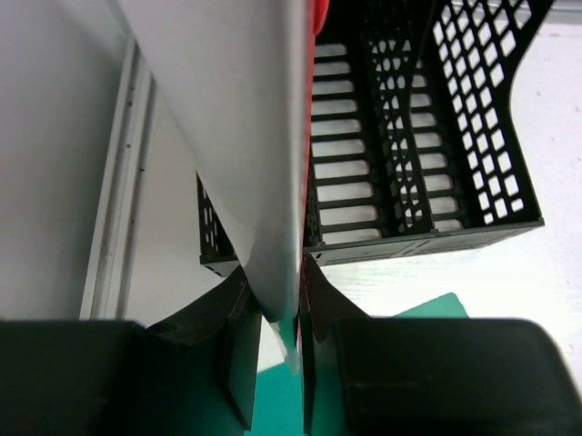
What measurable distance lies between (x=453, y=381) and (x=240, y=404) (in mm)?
62

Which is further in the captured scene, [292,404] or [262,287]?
[292,404]

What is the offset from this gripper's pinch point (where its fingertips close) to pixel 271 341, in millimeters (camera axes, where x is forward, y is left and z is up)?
(167, 14, -89)

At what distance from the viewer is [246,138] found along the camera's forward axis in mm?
60

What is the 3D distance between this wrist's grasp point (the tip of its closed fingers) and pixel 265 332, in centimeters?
18.9

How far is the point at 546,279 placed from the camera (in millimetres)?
333

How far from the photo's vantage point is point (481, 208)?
1.127 feet

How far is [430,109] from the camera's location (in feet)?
1.245

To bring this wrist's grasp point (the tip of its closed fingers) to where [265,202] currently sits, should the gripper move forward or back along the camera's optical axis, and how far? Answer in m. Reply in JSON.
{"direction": "back", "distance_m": 0.075}

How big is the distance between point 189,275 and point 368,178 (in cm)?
19.8

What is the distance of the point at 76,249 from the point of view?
0.376 meters

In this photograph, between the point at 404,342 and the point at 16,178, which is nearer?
the point at 404,342

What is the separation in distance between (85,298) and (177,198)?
12.5 centimetres

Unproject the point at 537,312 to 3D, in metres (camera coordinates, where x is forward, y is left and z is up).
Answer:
(0.324, -0.226, -0.083)

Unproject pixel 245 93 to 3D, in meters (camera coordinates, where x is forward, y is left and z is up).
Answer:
(0.053, 0.007, 0.019)

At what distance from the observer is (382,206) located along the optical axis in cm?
35.0

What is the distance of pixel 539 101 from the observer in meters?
0.386

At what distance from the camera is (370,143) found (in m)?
0.368

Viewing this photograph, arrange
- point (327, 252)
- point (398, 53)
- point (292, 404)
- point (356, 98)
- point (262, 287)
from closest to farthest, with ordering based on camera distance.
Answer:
point (262, 287)
point (327, 252)
point (292, 404)
point (398, 53)
point (356, 98)

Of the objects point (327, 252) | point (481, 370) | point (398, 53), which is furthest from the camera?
point (398, 53)

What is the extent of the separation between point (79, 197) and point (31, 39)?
0.155m

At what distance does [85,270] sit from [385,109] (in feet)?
1.166

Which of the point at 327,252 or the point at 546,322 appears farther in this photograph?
the point at 546,322

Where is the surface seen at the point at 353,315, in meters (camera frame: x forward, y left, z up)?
(0.081, -0.014, -0.021)

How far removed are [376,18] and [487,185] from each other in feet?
0.654

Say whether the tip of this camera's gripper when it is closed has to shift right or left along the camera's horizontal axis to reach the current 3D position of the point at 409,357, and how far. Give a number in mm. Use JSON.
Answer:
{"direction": "right", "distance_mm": 16}

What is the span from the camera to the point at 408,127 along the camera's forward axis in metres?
0.294
